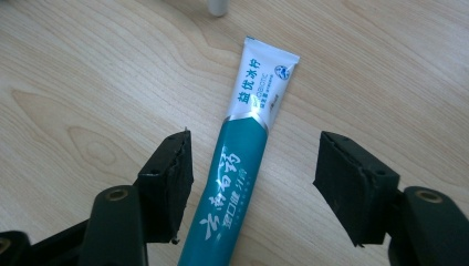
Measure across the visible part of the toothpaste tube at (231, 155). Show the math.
Real size ≈ 3.1 cm
Edges: (215, 151), (259, 164)
Size in the image = √((259 - 215)² + (164 - 151)²) = 46 px
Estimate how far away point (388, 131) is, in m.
0.19
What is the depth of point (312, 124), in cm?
18.7
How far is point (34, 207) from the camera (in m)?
0.17
